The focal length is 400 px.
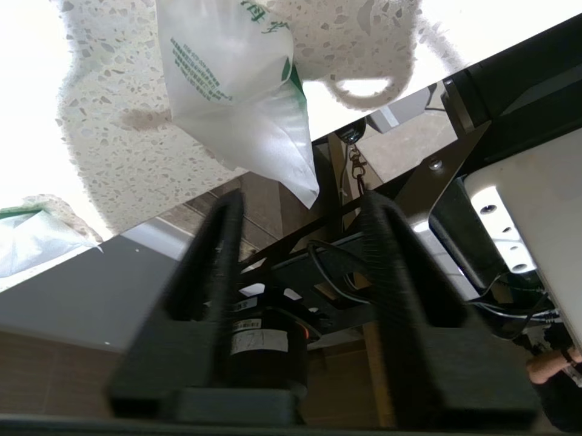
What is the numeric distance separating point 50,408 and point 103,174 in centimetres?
131.1

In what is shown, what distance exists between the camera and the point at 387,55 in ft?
0.531

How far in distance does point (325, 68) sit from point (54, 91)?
113mm

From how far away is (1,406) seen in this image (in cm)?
106.8

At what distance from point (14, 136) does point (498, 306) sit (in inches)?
16.69

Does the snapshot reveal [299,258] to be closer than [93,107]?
No

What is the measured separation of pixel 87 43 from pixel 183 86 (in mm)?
48

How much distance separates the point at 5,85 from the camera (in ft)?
0.509

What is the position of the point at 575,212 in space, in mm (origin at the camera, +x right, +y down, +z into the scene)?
(164, -3, 236)

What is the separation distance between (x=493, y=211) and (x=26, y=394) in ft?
4.507

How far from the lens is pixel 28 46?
0.142 metres

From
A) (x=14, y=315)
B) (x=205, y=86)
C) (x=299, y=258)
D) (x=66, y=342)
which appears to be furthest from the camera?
(x=66, y=342)

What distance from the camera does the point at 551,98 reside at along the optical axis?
0.935 feet

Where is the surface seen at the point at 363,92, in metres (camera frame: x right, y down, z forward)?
(0.032, -0.056, 0.177)

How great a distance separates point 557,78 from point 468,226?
0.121m

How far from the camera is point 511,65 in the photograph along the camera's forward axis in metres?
0.328

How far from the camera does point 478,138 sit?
30.2 cm

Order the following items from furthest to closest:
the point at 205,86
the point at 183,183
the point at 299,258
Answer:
the point at 299,258 > the point at 183,183 > the point at 205,86

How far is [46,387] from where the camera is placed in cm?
118.4

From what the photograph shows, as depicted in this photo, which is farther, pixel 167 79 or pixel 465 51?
pixel 465 51

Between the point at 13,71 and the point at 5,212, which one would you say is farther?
the point at 5,212

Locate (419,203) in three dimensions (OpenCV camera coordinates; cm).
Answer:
(9.7, -1.1, 30.4)

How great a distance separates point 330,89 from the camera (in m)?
0.174
